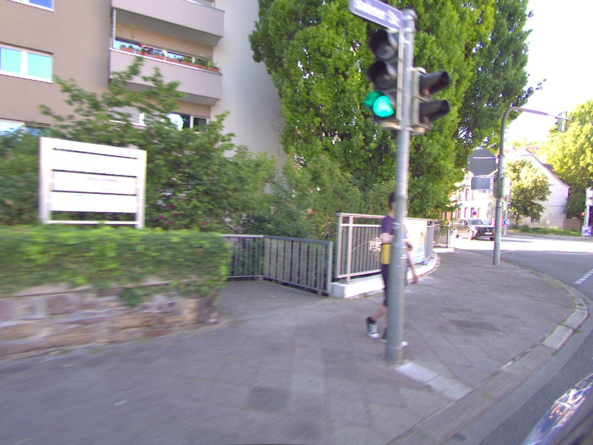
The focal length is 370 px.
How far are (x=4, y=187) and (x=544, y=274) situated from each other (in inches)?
500

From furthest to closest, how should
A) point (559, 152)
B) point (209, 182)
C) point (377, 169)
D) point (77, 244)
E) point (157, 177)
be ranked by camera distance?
point (559, 152)
point (377, 169)
point (209, 182)
point (157, 177)
point (77, 244)

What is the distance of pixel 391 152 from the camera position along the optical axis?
12.0 metres

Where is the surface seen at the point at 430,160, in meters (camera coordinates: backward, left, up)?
(-11.98, -4.21, 1.91)

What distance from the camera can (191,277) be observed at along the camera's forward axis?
795cm

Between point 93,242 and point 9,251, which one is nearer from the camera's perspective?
point 9,251

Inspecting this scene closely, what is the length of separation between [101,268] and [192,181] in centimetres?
396

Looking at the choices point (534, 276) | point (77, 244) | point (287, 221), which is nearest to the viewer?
point (77, 244)

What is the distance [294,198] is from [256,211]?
1.55 meters

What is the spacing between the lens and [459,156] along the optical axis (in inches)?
596

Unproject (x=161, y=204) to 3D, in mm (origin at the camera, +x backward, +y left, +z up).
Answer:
(-7164, 2702, 347)

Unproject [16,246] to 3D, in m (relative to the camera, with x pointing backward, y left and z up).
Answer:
(-2.92, 2.34, -0.19)

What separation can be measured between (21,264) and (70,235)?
43cm

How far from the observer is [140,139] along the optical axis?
6.01m

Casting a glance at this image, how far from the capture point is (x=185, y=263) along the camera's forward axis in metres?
3.95

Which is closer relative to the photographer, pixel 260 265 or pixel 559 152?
pixel 260 265

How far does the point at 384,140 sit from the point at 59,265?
10527 mm

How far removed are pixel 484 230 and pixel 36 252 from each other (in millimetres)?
29625

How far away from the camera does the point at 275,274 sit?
7.29 m

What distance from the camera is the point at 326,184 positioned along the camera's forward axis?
31.4 ft

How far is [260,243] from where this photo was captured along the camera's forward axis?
7685 mm

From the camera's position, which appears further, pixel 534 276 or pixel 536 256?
pixel 536 256

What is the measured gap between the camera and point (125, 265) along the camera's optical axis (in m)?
3.55
